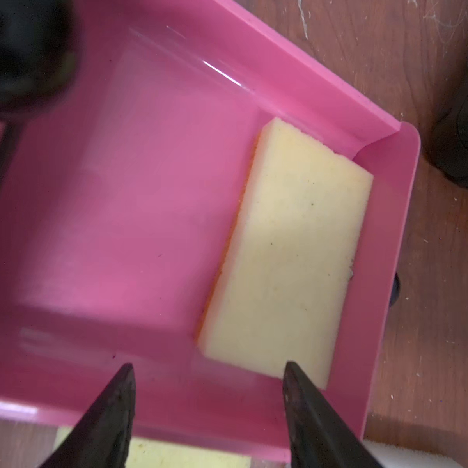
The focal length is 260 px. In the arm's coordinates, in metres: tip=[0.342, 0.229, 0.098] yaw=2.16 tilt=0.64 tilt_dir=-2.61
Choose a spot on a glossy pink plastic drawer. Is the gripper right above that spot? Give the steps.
Glossy pink plastic drawer: at (89, 281)
Going straight down, the gripper lands at: (210, 361)
Error right in the image ≈ -0.053 m
Error up in the image ≈ 0.032 m
Image right, in the arm's axes = (cos(yaw), sin(yaw)) = (cos(2.16), sin(2.16)) = (-0.556, 0.831)
Image up, in the arm's axes = (-sin(yaw), cos(yaw)) = (-0.831, -0.556)
Move = error right * image right + error up * image up = -0.053 * (-0.556, 0.831) + 0.032 * (-0.831, -0.556) = (0.003, -0.062) m
Target = tip + move = (0.342, 0.229) + (0.003, -0.062) = (0.345, 0.167) m
Distance to move = sqrt(0.003^2 + (-0.062)^2) = 0.062 m
Lined up (within 0.02 m)? 0.062 >= 0.02, so no
